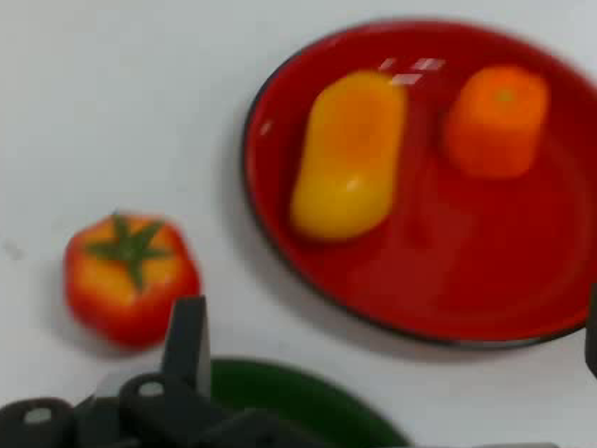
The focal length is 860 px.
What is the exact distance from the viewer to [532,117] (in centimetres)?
53.4

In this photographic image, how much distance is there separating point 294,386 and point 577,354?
0.560ft

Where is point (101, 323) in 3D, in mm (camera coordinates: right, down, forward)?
(-96, 49, 416)

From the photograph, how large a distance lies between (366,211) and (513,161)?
4.39 inches

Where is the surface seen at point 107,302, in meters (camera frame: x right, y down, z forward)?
(-0.092, 0.038, 0.410)

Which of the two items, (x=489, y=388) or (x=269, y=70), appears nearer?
(x=489, y=388)

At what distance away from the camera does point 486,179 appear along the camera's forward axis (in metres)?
0.55

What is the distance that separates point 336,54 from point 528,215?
164 mm

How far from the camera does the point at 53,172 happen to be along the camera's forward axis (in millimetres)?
528

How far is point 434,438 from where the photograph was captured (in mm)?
455

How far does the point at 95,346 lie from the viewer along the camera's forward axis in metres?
0.46

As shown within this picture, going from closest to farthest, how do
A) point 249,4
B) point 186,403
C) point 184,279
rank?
point 186,403
point 184,279
point 249,4

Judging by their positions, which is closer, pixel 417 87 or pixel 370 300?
pixel 370 300

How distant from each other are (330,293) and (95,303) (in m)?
0.12

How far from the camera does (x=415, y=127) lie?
1.882ft

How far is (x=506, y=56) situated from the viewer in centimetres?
59.8

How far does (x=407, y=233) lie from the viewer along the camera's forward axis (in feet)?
1.71

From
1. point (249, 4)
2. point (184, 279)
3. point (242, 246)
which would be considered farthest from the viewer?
point (249, 4)

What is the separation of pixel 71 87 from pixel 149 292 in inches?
8.61

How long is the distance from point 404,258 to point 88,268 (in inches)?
7.51

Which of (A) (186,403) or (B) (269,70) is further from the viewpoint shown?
(B) (269,70)

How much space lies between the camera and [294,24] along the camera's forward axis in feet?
2.06

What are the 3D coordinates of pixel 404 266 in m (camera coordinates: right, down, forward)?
(0.062, 0.025, 0.508)
